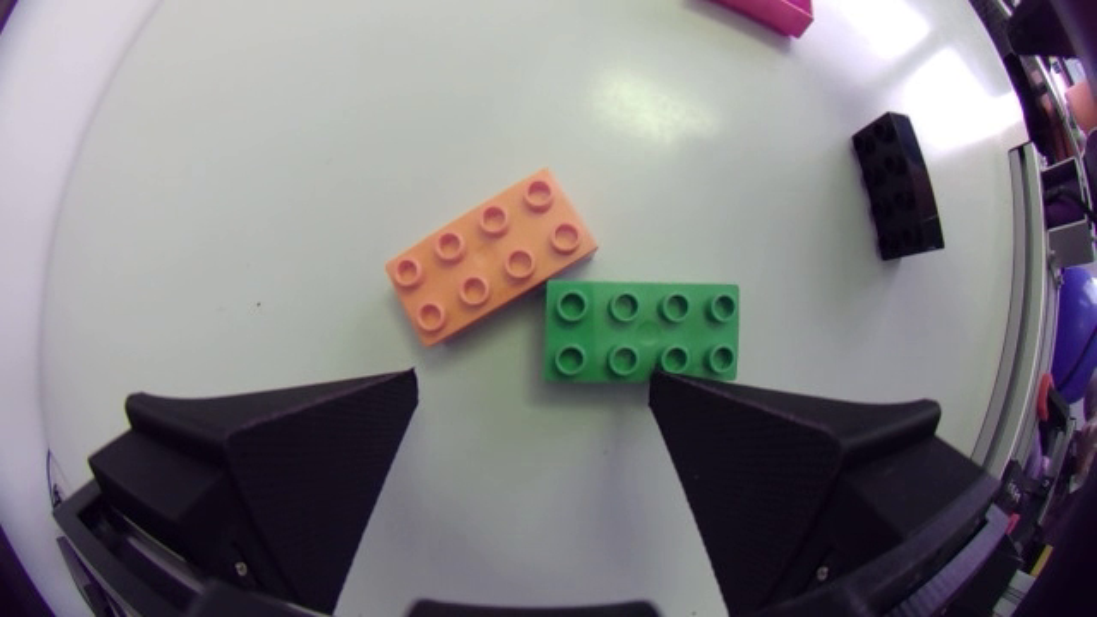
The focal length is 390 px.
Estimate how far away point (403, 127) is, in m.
0.148
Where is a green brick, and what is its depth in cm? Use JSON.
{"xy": [626, 328], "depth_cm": 11.4}
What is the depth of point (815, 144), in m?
0.135
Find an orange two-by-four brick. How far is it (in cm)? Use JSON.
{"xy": [520, 237], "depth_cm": 12.0}
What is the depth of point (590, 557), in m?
0.127
